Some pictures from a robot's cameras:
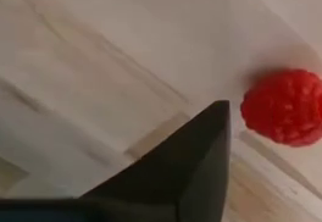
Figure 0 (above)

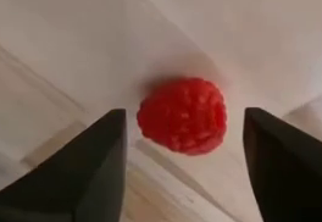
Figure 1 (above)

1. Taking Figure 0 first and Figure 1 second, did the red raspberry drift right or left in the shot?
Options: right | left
left
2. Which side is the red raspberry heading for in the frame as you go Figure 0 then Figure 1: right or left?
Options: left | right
left
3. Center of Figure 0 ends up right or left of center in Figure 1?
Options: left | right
left
